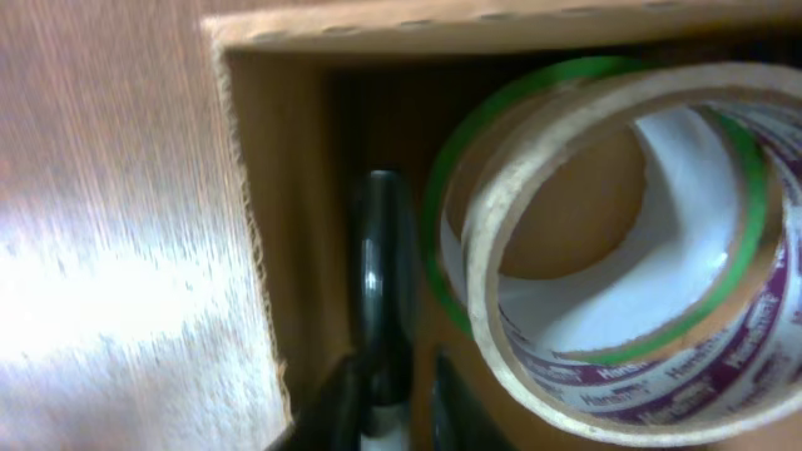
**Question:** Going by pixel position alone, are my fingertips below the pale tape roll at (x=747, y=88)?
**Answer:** Yes.

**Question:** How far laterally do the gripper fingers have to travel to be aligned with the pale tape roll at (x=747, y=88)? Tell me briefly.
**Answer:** 64 mm to the right.

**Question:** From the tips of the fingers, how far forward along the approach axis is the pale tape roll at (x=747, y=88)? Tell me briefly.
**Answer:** Approximately 5 mm.

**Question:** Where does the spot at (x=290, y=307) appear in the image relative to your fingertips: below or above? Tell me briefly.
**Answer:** The spot at (x=290, y=307) appears above the fingertips in the image.

